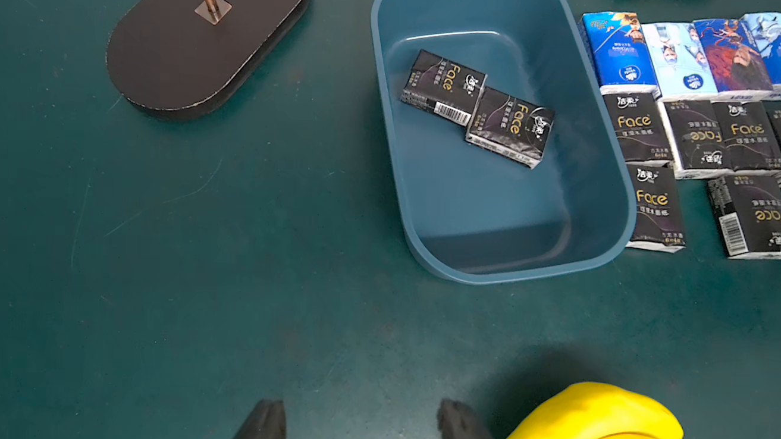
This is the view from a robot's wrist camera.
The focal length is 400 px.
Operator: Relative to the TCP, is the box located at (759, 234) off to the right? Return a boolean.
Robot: True
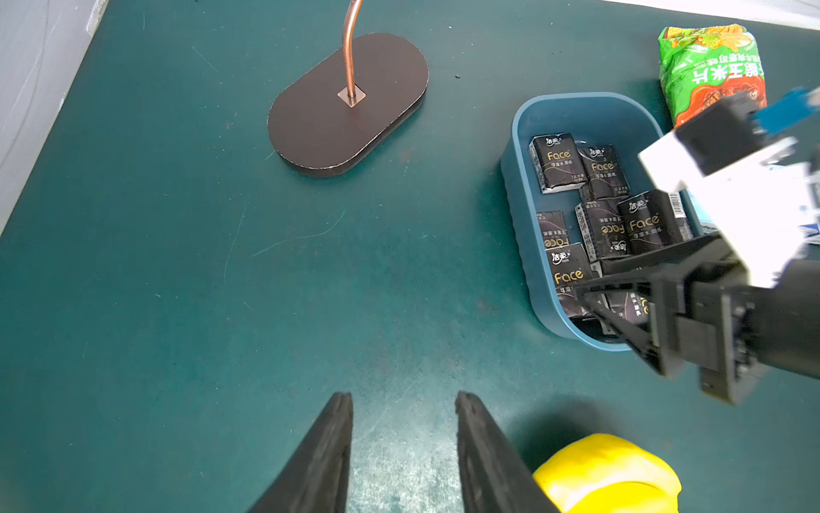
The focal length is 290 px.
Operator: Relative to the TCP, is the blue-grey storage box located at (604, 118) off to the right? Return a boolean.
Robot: True
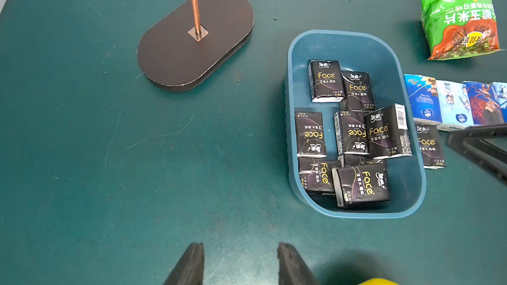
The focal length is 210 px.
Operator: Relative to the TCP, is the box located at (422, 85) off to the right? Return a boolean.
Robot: True
